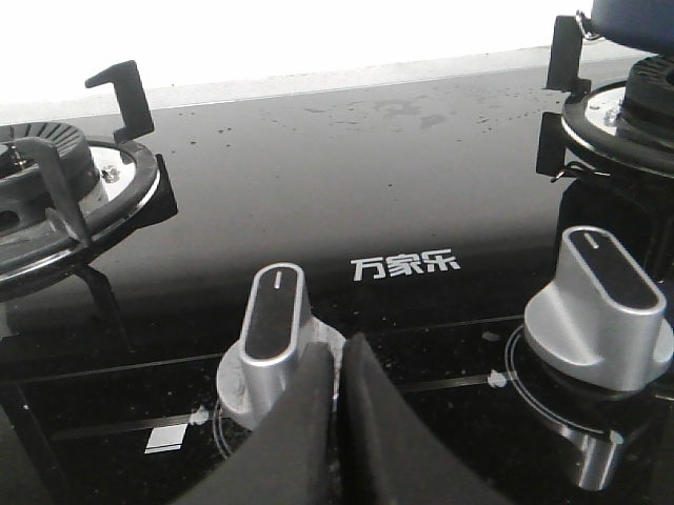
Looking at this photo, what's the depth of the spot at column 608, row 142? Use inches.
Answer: 12.1
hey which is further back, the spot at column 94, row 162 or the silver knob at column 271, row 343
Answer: spot at column 94, row 162
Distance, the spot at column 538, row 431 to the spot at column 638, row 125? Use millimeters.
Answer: 233
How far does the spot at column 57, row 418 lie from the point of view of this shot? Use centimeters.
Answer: 17.8
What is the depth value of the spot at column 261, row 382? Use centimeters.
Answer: 13.5
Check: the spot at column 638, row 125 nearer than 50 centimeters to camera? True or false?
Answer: True.
